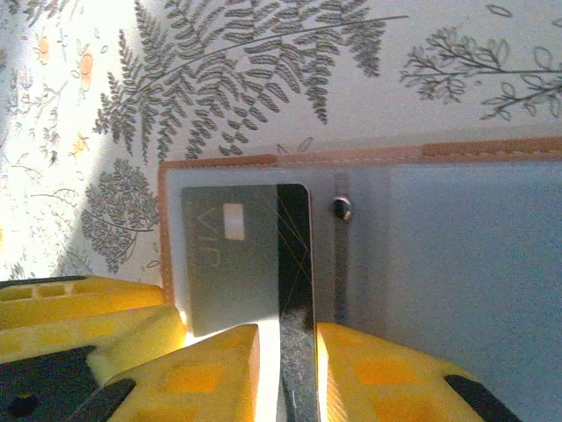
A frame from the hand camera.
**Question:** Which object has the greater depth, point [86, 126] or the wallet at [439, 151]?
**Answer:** point [86, 126]

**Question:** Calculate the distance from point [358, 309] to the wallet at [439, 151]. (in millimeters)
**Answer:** 49 millimeters

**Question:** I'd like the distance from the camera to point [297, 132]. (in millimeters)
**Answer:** 110 millimeters

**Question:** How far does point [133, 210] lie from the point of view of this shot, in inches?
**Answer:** 6.5 inches

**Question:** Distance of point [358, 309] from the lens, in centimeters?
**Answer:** 10.0 centimeters

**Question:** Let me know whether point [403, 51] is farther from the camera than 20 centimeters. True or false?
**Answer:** false

